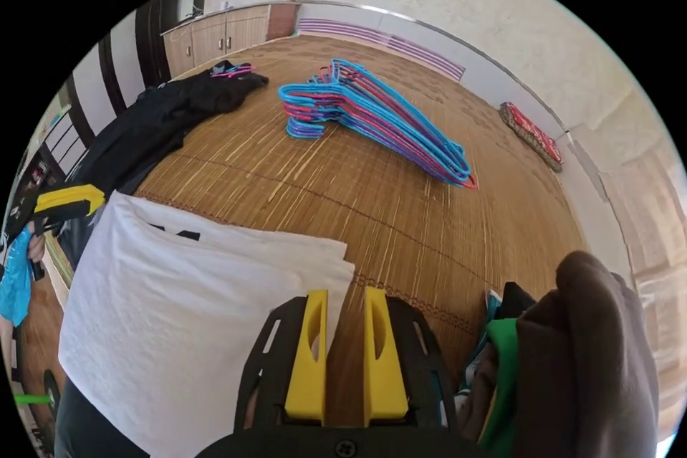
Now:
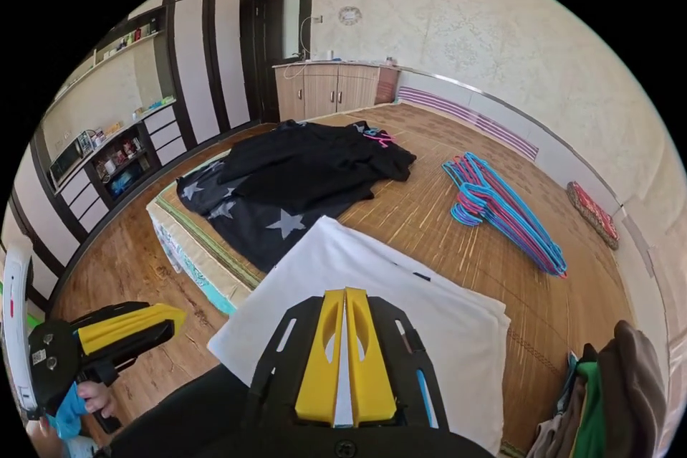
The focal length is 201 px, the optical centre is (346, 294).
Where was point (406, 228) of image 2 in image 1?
[207, 168]
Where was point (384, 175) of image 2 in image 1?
[207, 112]
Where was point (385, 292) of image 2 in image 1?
[149, 265]
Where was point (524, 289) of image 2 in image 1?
[398, 209]
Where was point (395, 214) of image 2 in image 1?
[200, 155]
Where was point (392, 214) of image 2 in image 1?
[197, 156]
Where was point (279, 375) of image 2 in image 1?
on the gripper
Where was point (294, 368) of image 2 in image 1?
on the gripper
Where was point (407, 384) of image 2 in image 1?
on the gripper
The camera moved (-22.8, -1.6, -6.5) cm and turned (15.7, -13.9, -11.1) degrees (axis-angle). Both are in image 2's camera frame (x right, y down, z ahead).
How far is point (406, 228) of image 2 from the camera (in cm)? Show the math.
Match in image 1: (207, 168)
Lens distortion: too large to triangulate
Depth ≈ 37.1 cm
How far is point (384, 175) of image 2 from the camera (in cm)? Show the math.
Match in image 1: (207, 112)
Lens distortion: too large to triangulate
Depth ≈ 44.4 cm
